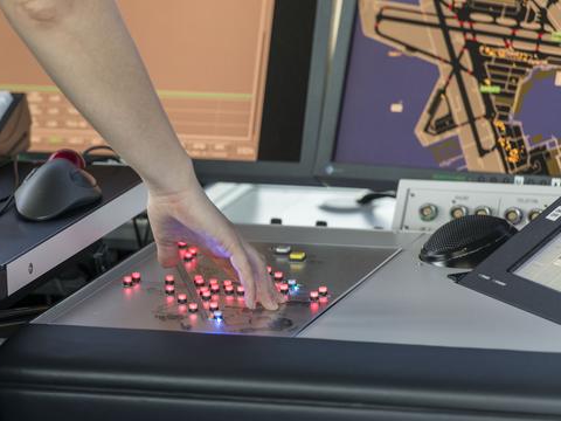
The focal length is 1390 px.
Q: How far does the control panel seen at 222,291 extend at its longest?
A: ~0.46 m
